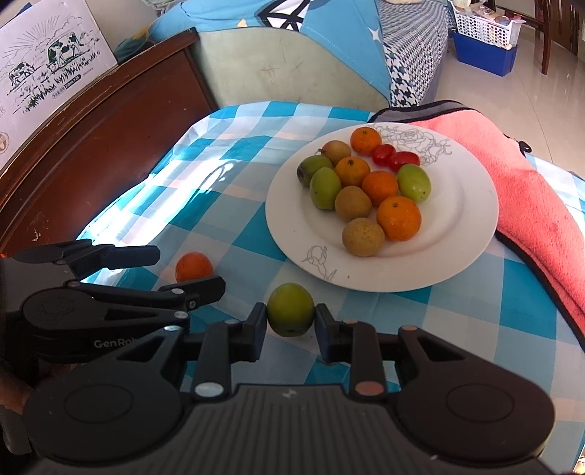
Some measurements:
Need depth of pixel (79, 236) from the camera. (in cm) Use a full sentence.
From the viewpoint of this photo, pixel (79, 236) is 30.4 cm away.
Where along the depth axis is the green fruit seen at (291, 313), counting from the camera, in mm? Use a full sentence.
Relative to the camera, the green fruit seen at (291, 313) sits at a depth of 132 mm.
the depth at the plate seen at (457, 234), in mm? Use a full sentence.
Seen from the camera, the plate seen at (457, 234) lies at a depth of 171 mm.
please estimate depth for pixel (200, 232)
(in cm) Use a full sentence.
In this image, the depth of pixel (200, 232) is roughly 26.1 cm.
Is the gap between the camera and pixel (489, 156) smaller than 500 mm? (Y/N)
Y
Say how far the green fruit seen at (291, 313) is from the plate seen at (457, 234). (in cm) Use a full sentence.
The 3D distance between the green fruit seen at (291, 313) and the plate seen at (457, 234) comes to 13.4 cm.
